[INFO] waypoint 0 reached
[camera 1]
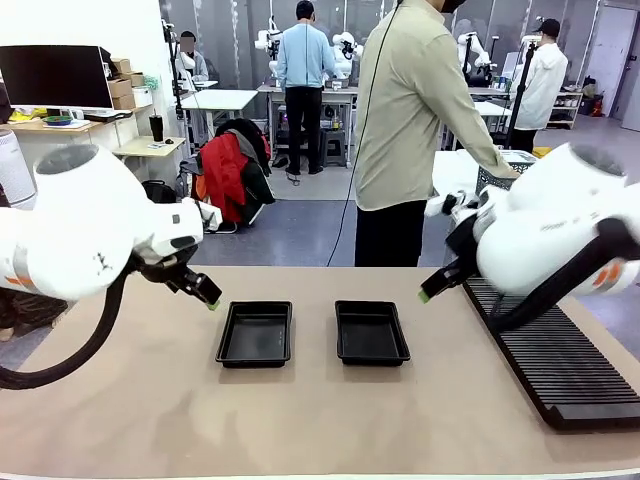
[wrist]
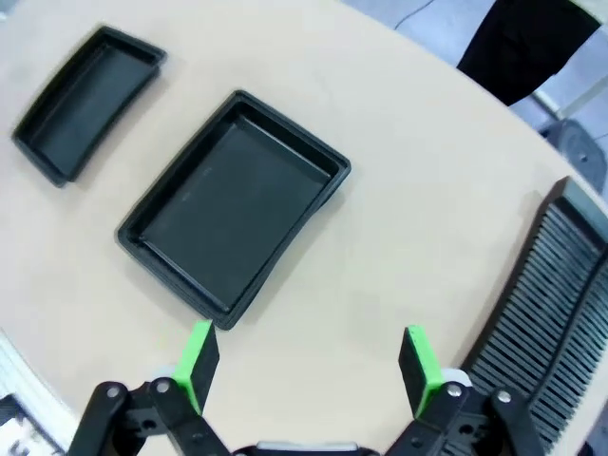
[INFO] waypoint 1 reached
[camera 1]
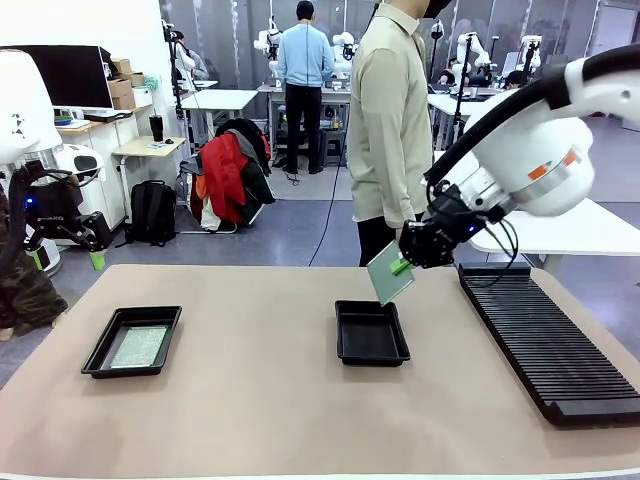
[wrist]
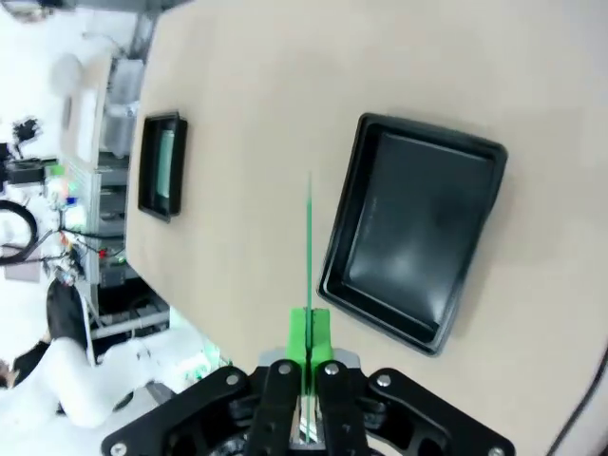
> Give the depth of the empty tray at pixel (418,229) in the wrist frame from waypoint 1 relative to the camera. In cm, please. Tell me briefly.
About 30.5 cm from the camera.
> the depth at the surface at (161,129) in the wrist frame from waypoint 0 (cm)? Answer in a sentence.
Its depth is about 33.2 cm.
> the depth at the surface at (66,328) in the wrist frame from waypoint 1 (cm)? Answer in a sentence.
That's 146.5 cm.
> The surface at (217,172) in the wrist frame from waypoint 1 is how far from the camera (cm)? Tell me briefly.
Maybe 49.3 cm.
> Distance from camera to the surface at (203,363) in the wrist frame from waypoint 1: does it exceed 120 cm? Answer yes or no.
no
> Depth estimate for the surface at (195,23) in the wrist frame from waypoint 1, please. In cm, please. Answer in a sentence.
The camera is 51.5 cm from the surface at (195,23) in the wrist frame from waypoint 1.
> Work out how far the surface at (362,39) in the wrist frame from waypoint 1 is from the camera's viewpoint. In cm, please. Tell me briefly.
32.0 cm, roughly.
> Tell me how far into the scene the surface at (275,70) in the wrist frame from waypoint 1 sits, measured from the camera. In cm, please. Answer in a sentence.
It's roughly 40.1 cm from the lens.
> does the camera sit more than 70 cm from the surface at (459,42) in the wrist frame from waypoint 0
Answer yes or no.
yes
